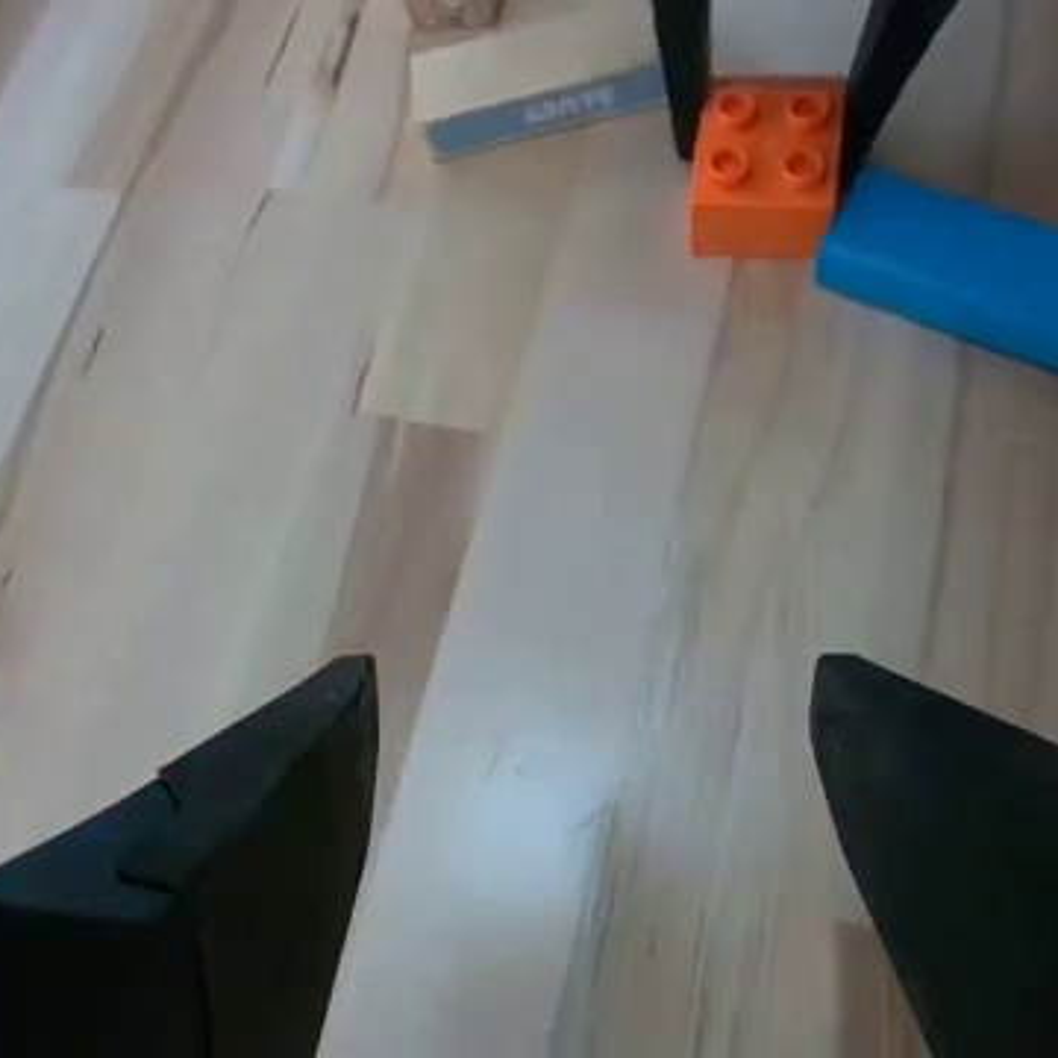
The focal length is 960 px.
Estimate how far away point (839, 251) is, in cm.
20.7
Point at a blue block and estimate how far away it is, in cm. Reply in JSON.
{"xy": [1015, 283], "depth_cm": 19.5}
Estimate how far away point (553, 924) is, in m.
0.186
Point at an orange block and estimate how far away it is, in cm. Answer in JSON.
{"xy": [768, 157], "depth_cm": 21.4}
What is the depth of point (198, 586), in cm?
22.6
